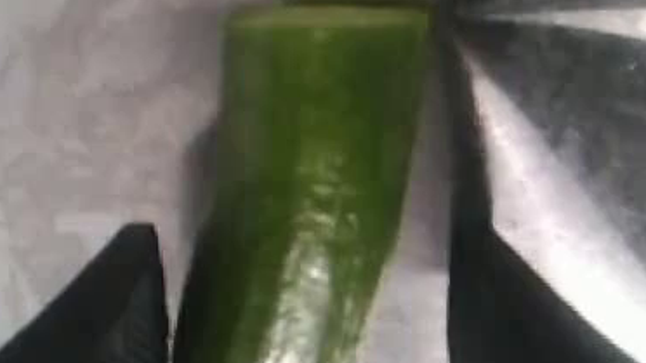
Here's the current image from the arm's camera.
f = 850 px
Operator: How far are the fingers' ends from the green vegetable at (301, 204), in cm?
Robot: 2.6 cm.
